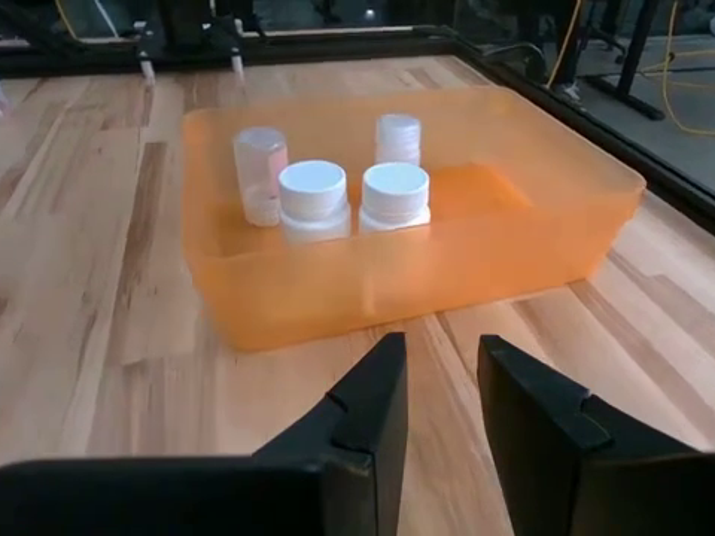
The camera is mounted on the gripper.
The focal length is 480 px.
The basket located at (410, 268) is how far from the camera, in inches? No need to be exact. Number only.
10

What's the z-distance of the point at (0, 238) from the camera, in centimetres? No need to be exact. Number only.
34

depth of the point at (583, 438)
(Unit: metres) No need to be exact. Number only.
0.06

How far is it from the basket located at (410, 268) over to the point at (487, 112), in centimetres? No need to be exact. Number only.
22

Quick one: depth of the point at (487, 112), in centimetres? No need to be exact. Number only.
40

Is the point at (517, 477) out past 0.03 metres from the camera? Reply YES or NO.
YES

